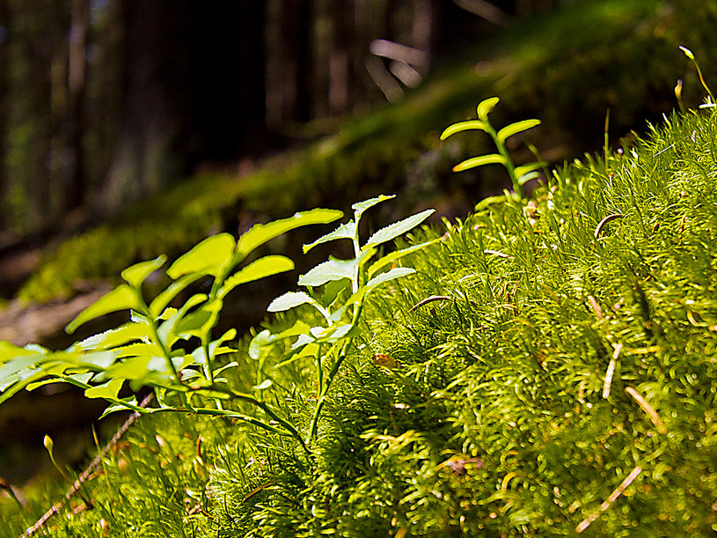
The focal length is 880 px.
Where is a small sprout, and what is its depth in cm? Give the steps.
Pixel: (499, 147)
Opposite edges: (471, 120), (529, 181)
Apparent size = √((529 − 471)² + (181 − 120)²) = 84 px
Real size ≈ 2.4 cm
Depth = focal length × real size / apparent size = 880 × 2.4 / 84 = 25.1 cm
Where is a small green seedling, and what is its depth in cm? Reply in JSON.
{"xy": [152, 335], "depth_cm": 18.7}
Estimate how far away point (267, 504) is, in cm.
20.9
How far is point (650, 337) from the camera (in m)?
0.200
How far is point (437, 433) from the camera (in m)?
0.203
